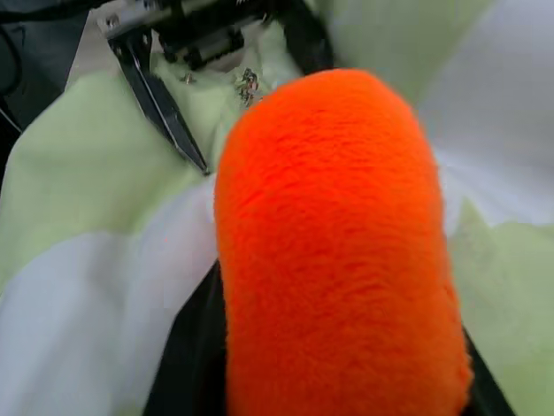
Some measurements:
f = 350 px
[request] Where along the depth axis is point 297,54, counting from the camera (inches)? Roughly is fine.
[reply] 7 in
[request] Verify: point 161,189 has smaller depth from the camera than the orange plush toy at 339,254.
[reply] nope
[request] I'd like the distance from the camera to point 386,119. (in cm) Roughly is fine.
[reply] 6 cm
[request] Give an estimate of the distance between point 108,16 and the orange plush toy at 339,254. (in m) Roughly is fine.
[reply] 0.16 m
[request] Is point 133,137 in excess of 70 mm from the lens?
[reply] yep
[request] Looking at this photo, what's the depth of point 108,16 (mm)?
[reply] 154 mm
